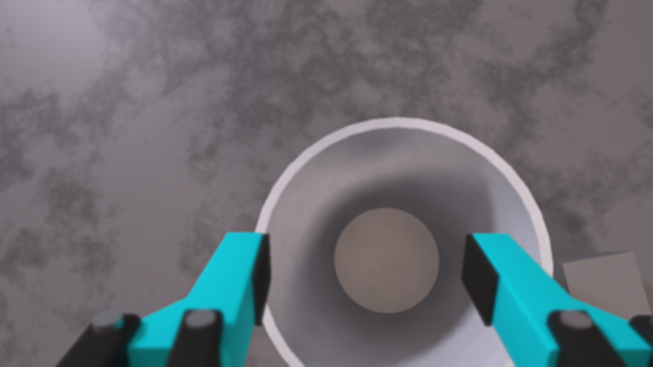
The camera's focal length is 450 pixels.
| estimated depth of the cup seen at column 390, row 247 | 23cm |
| fingertip-to-cube seen at column 604, row 282 displacement | right 11cm, then down 5cm, then forward 7cm |
| end effector tip to the surface at column 267, row 341 distance | 15cm |
| fingertips to the surface at column 428, row 39 along approach axis | 17cm |
| lateral correction for the cup seen at column 390, row 247 | right 2cm |
| the surface at column 502, row 185 side relative to gripper (left/right) | right |
| the surface at column 428, row 39 left-right relation to gripper | right |
